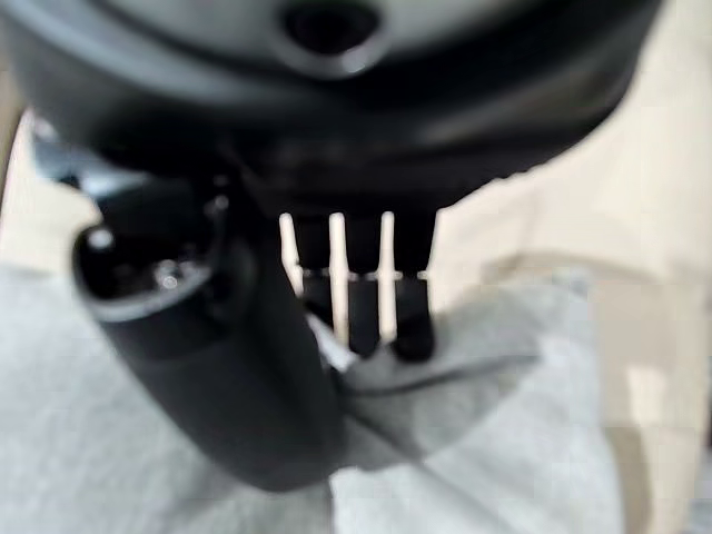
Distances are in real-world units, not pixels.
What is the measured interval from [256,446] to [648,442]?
28.9 centimetres

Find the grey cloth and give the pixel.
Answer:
[490,446]

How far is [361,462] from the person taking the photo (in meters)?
0.123

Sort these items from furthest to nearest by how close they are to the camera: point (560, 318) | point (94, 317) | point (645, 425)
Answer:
point (645, 425) > point (560, 318) > point (94, 317)

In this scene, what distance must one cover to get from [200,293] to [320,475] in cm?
8.1

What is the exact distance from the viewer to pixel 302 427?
0.095 metres

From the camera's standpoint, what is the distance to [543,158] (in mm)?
69

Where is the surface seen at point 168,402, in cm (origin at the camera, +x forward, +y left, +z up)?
(7.7, 4.2, -2.8)

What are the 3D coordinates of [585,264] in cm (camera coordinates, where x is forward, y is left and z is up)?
(25.7, -17.8, 1.0)

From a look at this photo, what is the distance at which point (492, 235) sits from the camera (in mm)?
304

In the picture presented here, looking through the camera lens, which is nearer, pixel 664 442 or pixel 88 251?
pixel 88 251

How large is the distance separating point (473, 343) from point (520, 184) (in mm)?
204

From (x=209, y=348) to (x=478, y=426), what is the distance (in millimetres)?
120

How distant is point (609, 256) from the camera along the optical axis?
25.3 cm

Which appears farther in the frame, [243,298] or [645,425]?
[645,425]

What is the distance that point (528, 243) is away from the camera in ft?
0.928

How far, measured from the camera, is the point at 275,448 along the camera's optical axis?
94mm

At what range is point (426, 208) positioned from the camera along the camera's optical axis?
0.091 metres
